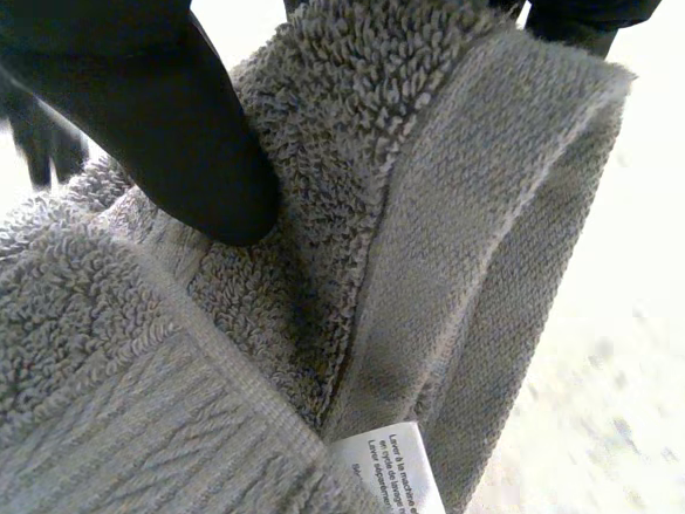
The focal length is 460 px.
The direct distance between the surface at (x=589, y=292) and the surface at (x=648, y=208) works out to 0.122 m.
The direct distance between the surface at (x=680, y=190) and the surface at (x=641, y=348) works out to 0.195 m.
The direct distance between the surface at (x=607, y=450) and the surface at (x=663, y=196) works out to 0.301 m.
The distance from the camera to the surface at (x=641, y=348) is 0.510 m.
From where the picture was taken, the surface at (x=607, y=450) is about 0.492 m away.
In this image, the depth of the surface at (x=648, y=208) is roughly 0.555 m.
